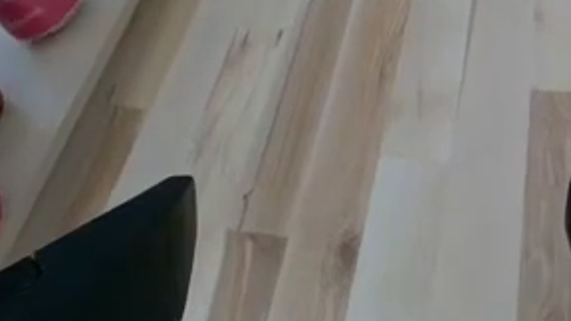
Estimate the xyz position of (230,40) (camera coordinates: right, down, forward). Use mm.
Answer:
(-39, -89, 470)

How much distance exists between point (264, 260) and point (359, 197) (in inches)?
2.56

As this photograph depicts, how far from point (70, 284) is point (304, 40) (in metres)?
0.395

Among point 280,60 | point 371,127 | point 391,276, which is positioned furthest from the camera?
point 280,60

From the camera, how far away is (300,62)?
44.1 centimetres

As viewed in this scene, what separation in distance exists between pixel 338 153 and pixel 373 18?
0.112m

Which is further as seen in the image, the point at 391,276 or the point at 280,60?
the point at 280,60

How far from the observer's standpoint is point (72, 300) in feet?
0.224

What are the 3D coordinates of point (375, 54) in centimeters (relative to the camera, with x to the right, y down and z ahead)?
(6.2, -7.2, 42.8)

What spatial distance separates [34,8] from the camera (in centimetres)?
42.5

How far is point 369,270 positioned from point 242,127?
131mm

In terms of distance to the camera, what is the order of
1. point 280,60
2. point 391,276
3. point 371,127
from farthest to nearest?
1. point 280,60
2. point 371,127
3. point 391,276

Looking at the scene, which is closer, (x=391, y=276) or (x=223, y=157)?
(x=391, y=276)

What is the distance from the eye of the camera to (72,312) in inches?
2.67

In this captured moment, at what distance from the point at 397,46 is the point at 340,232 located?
0.453 feet

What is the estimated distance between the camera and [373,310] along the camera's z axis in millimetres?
341

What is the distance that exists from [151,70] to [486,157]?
9.78 inches

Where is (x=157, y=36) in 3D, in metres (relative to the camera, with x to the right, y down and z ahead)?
(-0.097, -0.096, 0.493)

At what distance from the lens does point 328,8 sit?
1.515ft

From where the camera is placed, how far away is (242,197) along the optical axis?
1.304ft

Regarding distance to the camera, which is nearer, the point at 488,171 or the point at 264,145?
the point at 488,171

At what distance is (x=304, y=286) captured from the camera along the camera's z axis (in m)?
0.357

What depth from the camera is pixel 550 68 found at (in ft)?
1.268
